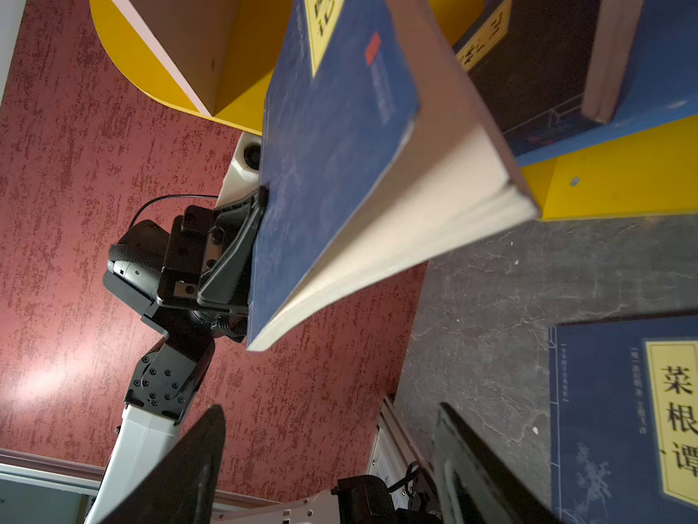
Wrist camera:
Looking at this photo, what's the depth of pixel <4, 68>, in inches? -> approx. 21.1 inches
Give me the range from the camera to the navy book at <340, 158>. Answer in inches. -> approx. 3.0 inches
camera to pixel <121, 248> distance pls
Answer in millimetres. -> approx. 241 millimetres
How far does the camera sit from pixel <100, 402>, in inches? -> approx. 23.7 inches
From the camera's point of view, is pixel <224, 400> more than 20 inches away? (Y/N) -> Y
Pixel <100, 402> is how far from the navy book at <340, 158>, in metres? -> approx. 0.816 metres
